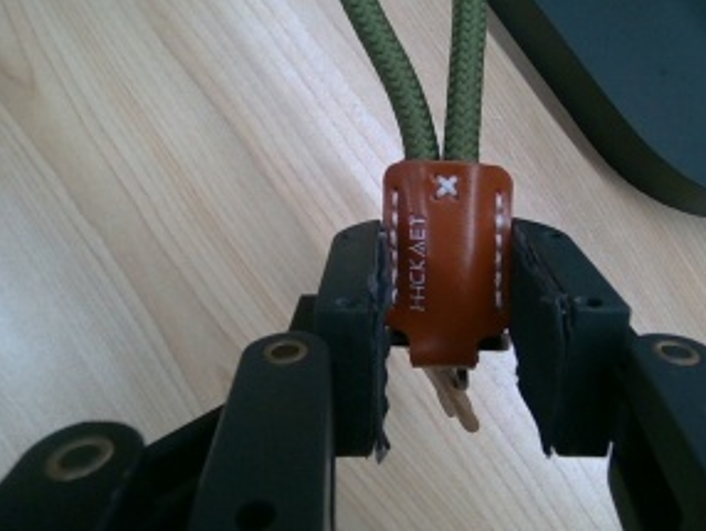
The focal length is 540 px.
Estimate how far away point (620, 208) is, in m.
0.23
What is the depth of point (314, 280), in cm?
21.7
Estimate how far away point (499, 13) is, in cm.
24.2
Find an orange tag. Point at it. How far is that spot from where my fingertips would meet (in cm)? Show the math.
Where the fingertips would meet: at (443, 265), depth ≈ 11.2 cm
Orange tag: at (448, 198), depth ≈ 9.2 cm
Forward = object depth - fingertip depth = 9.2 - 11.2 = -2.0 cm
Right of the fingertips ≈ -0.1 cm
Down from the fingertips ≈ -1.3 cm
Straight-line distance = √(forward² + right² + down²) = √((-2.0)² + (-0.1)² + (-1.3)²) = 2.4 cm
